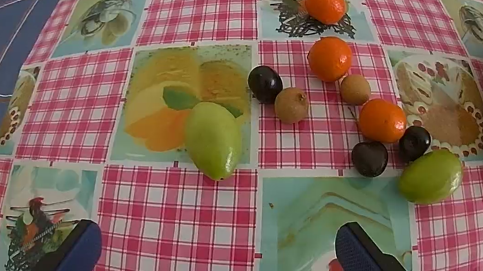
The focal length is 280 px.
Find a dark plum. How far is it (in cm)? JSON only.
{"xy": [263, 80], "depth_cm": 20.3}
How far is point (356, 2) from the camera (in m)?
0.254
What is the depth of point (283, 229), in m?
0.179
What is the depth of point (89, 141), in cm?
23.0
